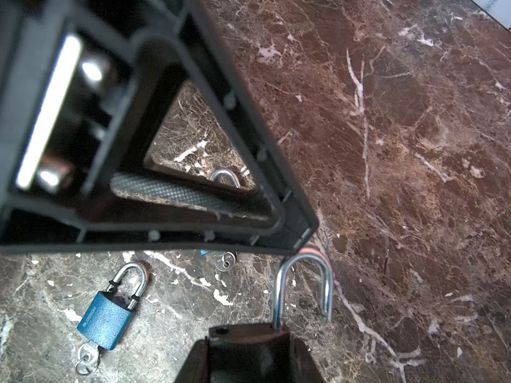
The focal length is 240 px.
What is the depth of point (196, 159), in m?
0.254
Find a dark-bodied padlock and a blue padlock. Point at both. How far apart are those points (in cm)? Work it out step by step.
Dark-bodied padlock: at (249, 349), depth ≈ 8.3 cm
Blue padlock: at (110, 311), depth ≈ 21.2 cm
Gap in the image plane ≈ 12.7 cm
Depth gap = 21.2 - 8.3 = 12.9 cm
Distance = √(gap in the image plane² + depth gap²) = √(12.7² + 12.9²) = 18.1 cm
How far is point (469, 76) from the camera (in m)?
0.280
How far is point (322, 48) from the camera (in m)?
0.282
